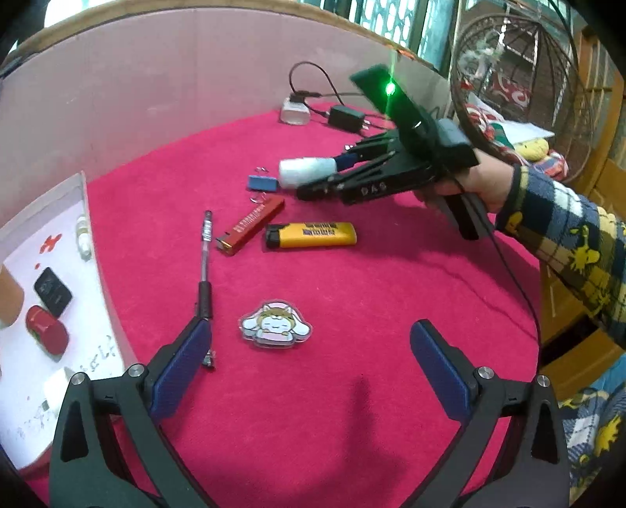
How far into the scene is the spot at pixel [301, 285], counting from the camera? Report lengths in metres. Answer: 0.183 metres from the camera.
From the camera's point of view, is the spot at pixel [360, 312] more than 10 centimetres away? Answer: yes
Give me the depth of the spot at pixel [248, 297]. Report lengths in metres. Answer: Roughly 0.170 metres.
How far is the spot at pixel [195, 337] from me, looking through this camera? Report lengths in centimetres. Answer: It's about 9.4 centimetres away.
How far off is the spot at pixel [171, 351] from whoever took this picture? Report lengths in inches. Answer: Approximately 3.1 inches.
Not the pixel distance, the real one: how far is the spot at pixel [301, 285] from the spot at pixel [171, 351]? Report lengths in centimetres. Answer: It comes to 11.6 centimetres.
